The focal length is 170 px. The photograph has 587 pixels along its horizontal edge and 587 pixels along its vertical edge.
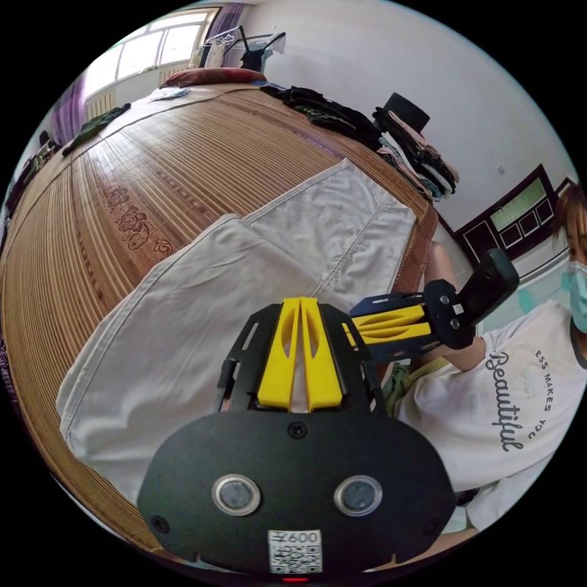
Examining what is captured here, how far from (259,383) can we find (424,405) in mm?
560

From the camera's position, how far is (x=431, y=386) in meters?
0.40

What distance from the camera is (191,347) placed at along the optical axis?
0.16m

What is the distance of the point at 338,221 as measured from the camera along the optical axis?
1.120ft

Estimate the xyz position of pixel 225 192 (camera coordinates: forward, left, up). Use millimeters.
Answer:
(280, 136, 204)

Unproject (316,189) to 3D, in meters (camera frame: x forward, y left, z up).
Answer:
(0.356, -0.046, 0.255)

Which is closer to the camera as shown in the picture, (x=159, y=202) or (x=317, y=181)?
(x=159, y=202)

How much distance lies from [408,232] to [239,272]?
0.48 meters

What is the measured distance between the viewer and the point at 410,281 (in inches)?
14.67

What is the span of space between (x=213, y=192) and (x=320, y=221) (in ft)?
0.72

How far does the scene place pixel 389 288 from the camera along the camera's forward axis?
0.33m

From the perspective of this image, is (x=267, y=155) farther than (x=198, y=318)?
Yes

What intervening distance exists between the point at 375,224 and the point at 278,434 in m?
0.45

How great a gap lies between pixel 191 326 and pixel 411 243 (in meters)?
0.54

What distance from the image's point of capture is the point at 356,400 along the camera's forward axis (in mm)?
60

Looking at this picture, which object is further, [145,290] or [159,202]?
[159,202]

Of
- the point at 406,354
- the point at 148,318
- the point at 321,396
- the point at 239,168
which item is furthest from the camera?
the point at 239,168

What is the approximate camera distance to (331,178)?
0.39 metres

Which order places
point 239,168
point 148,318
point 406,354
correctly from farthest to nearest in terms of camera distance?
1. point 239,168
2. point 406,354
3. point 148,318

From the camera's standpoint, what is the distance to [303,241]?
29.2 centimetres

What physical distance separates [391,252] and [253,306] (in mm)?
343

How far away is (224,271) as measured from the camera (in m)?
0.19

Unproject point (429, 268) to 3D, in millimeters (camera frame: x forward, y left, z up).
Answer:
(480, -448, 104)
